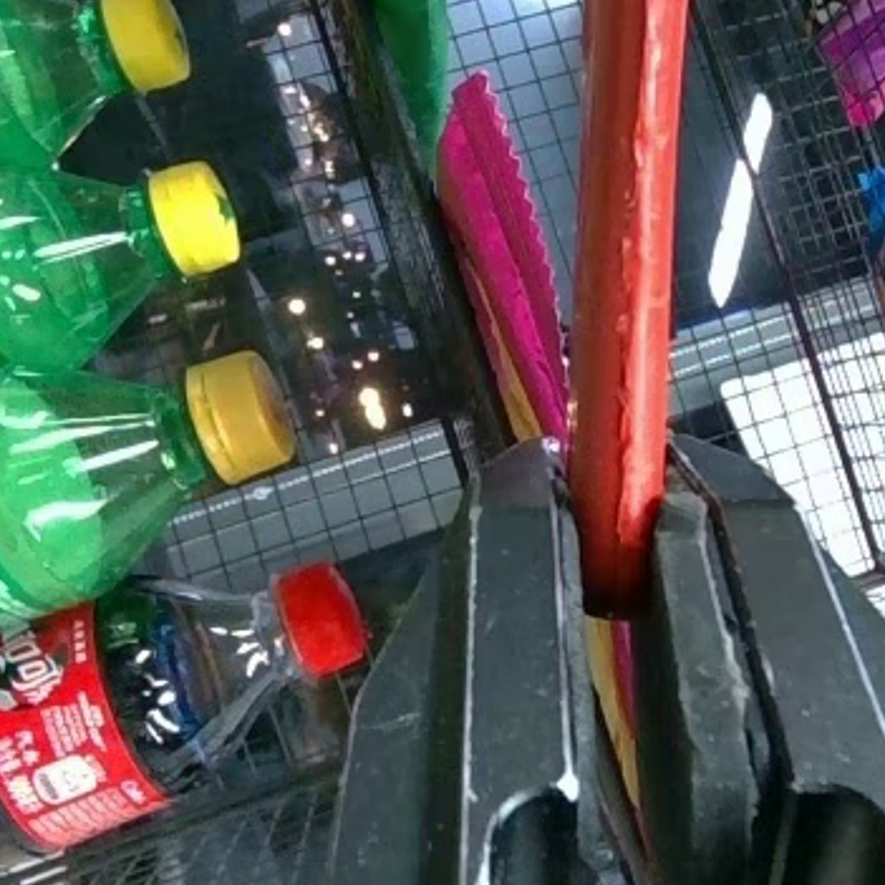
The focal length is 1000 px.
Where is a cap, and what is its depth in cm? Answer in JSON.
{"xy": [192, 213], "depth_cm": 26.6}
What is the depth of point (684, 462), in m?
0.09
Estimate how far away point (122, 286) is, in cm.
26.8
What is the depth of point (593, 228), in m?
0.07
